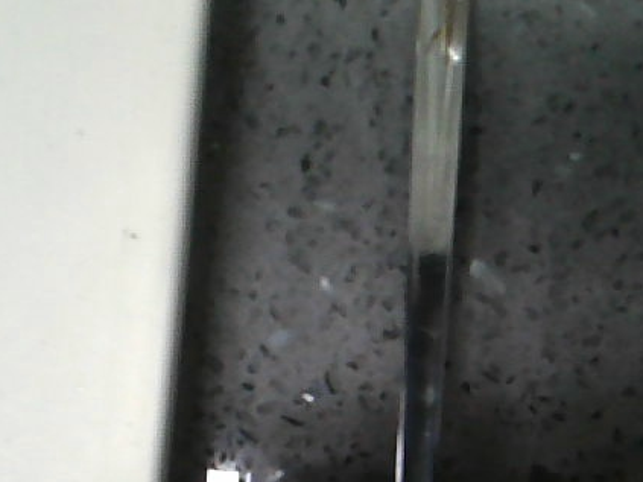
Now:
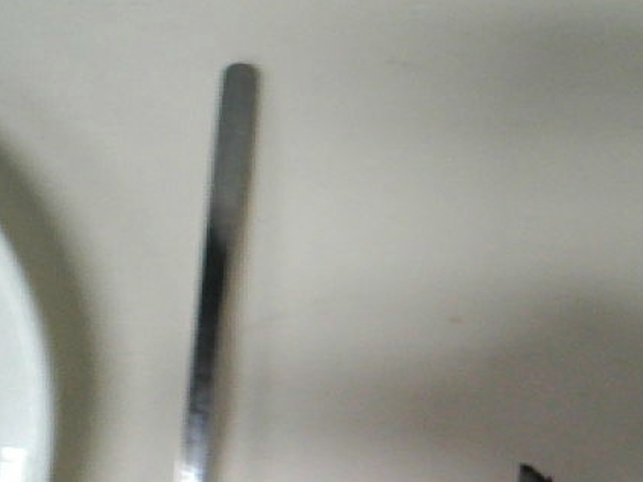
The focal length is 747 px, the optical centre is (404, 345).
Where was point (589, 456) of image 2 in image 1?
out of view
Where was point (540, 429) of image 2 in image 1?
out of view
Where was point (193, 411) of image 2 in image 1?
out of view
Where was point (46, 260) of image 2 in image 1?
out of view
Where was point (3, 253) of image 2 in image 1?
out of view
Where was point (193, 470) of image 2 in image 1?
out of view
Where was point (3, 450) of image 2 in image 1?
out of view
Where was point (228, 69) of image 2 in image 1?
out of view
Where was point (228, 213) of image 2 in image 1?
out of view
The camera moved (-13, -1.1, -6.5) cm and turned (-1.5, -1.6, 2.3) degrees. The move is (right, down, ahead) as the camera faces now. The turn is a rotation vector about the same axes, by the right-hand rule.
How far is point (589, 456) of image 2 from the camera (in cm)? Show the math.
Same point in image 1: out of view, so can't triangulate
Depth ~ 19.6 cm
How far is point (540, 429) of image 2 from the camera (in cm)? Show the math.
Same point in image 1: out of view, so can't triangulate
Depth ~ 19.6 cm
